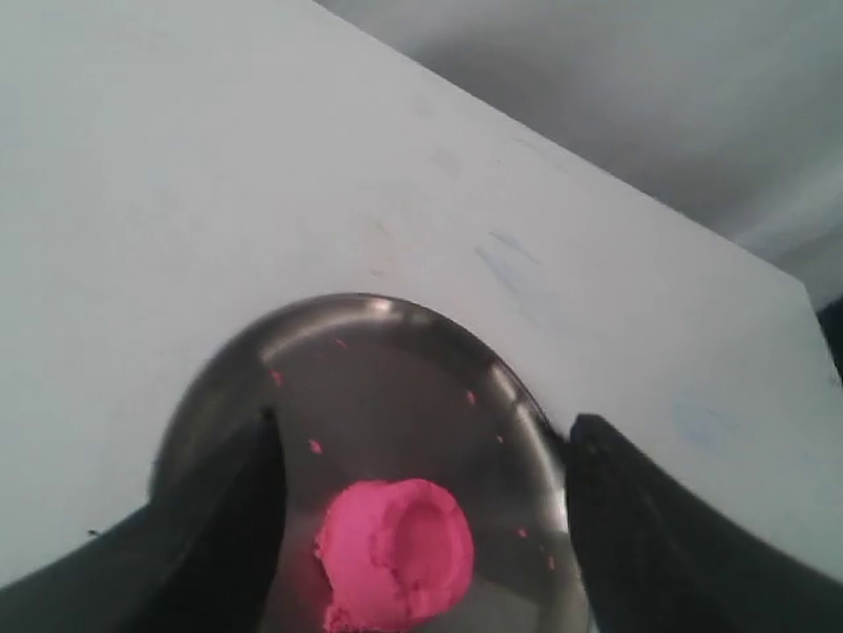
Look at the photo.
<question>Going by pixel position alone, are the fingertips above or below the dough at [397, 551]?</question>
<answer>Above.</answer>
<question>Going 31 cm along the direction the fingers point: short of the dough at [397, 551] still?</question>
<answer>Nope.</answer>
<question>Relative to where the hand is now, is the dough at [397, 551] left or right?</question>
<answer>Left.</answer>
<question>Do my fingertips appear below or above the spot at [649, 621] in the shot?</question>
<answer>Above.</answer>
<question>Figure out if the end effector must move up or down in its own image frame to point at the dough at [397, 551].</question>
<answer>Down.</answer>
